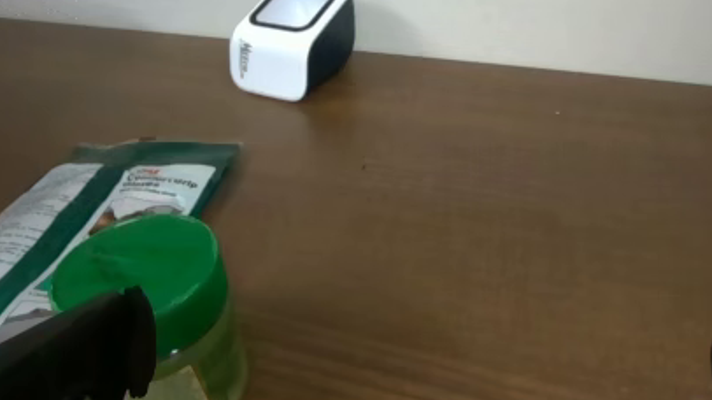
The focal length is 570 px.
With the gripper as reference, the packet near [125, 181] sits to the left.
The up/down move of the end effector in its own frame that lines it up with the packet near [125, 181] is 13cm down.
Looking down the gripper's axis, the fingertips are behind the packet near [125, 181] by 27cm.
